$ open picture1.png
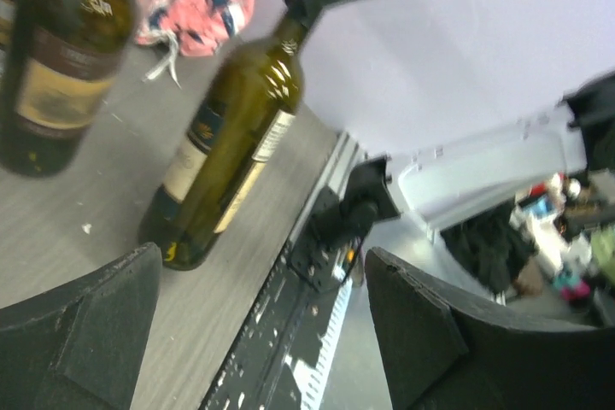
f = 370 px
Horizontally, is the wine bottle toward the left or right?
Left
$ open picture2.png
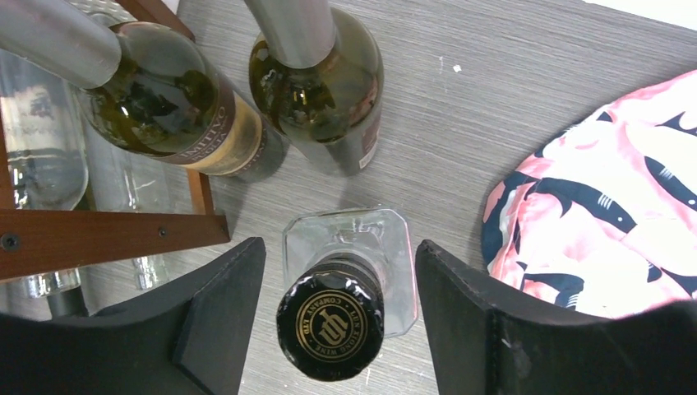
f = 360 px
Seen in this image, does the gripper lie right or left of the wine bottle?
Right
